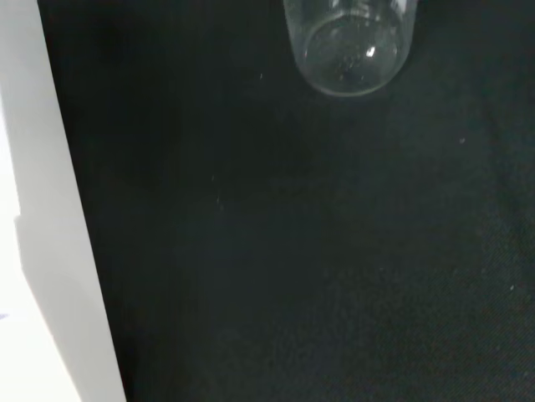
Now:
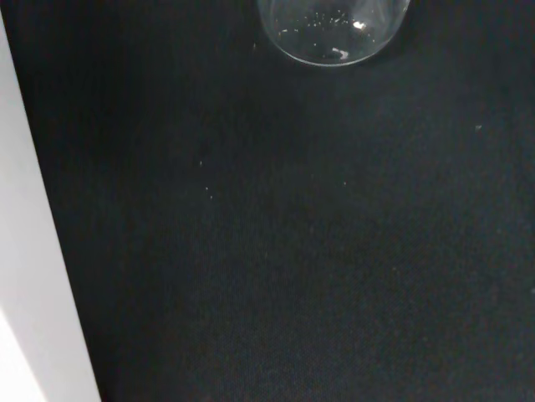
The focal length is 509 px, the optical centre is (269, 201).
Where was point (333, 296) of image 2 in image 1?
[327, 293]
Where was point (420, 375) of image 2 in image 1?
[404, 364]
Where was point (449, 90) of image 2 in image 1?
[438, 104]
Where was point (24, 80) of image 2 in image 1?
[66, 110]
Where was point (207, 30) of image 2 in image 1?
[221, 60]
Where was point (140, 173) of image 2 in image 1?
[161, 187]
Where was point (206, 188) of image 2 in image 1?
[217, 199]
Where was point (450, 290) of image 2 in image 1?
[434, 287]
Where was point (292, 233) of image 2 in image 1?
[292, 237]
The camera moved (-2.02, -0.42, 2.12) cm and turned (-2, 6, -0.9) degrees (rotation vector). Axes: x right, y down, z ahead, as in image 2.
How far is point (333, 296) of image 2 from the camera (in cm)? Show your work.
In image 1: (327, 293)
Lens distortion: small
With the camera's turn undone = (327, 293) rotated by (2, -6, 0.9) degrees = (272, 275)
Disparity in x = 272 - 333 = -61 px
Pixels from centre = 272 - 269 = 3 px
Depth = (focal length · move right - pixels from centre · move ahead) / disparity = (509 · (-2.02) - 3 · 2.12) / (-61) = (-1028.18 - 6.36) / (-61) = -1034.54 / (-61) = 17.0 cm
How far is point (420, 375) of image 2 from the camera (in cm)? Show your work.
In image 1: (404, 364)
Lens distortion: small
With the camera's turn undone = (404, 364) rotated by (2, -6, 0.9) degrees = (345, 343)
Disparity in x = 345 - 420 = -75 px
Pixels from centre = 345 - 269 = 76 px
Depth = (focal length · move right - pixels from centre · move ahead) / disparity = (509 · (-2.02) - 76 · 2.12) / (-75) = (-1028.18 - 161.12) / (-75) = -1189.3 / (-75) = 15.9 cm
